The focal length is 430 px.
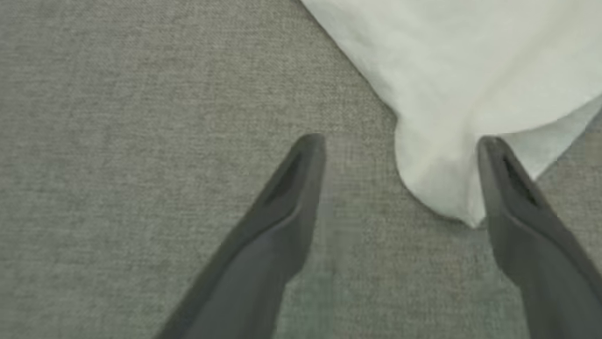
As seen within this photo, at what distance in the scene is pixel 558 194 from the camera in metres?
0.113

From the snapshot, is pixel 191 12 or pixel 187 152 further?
pixel 191 12

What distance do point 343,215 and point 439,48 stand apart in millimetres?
58

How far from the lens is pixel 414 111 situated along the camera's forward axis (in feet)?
0.401

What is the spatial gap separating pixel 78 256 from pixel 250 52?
0.077 m

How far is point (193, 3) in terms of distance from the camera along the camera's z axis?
6.25 inches

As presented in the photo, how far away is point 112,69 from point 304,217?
0.100 meters

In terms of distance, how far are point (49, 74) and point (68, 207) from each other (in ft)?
0.161

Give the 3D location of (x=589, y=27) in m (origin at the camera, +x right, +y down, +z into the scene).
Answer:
(0.086, -0.042, 0.110)

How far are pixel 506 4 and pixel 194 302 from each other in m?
0.117

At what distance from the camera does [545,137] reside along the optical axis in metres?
0.115

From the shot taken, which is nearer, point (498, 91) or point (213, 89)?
point (498, 91)

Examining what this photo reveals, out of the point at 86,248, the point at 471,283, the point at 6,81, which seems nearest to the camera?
the point at 471,283

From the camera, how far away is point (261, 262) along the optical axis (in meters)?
0.077

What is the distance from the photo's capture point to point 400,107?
124mm

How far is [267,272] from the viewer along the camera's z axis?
0.078 meters

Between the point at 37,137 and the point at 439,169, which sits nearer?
the point at 439,169

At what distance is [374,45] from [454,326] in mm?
84

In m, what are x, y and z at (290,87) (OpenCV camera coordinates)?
(-0.003, -0.027, 0.139)

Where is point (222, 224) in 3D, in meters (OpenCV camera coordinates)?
(-0.021, 0.015, 0.126)

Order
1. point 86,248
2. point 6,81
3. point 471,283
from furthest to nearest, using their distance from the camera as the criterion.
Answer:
point 6,81, point 86,248, point 471,283

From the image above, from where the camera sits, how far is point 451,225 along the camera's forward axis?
0.380 ft

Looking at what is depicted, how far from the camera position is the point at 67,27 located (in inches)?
6.38
